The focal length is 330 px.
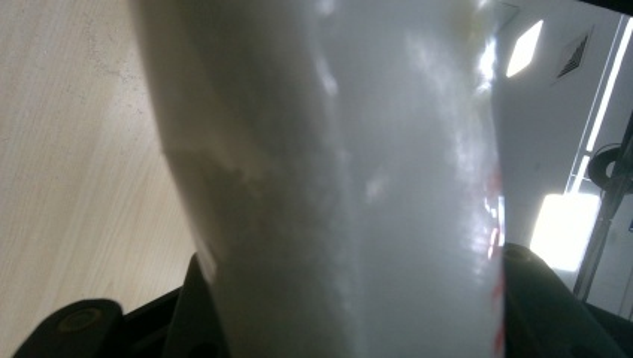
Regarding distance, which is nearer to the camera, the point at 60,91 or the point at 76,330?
the point at 76,330

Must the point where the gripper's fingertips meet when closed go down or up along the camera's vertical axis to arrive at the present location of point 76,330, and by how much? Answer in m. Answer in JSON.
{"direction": "down", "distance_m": 0.020}

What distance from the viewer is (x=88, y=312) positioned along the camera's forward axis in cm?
6.1

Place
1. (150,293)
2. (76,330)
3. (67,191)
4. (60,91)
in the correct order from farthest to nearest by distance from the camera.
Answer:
(150,293), (67,191), (60,91), (76,330)

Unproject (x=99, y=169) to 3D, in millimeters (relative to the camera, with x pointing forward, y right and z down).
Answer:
(211, -141, -6)

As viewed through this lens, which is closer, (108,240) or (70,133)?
(70,133)

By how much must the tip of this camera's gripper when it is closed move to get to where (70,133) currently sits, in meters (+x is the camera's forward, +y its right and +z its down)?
(0.068, -0.146, -0.032)

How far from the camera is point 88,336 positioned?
54mm

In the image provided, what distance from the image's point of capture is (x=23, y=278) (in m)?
0.181

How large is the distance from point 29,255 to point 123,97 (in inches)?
4.20

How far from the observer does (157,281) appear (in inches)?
13.51

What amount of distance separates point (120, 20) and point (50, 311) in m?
0.189

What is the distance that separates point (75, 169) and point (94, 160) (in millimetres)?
15

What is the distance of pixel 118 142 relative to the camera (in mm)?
220

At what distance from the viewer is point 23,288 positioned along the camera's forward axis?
0.183 metres

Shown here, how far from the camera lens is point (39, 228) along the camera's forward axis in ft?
0.592

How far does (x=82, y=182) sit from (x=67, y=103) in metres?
0.052

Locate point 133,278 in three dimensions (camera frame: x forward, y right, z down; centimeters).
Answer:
(29.5, -16.7, 9.1)

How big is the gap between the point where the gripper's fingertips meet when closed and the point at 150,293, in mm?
311

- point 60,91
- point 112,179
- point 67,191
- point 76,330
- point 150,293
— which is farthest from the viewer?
point 150,293

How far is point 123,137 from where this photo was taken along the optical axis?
223mm

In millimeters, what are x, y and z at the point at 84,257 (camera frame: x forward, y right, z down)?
(223, -160, 54)

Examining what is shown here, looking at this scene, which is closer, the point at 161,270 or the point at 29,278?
the point at 29,278

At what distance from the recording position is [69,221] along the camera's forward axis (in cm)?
20.0

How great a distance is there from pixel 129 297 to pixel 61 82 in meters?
0.212

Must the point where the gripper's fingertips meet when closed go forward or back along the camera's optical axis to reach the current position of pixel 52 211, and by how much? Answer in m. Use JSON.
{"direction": "forward", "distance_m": 0.073}

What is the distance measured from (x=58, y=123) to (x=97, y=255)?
110 mm
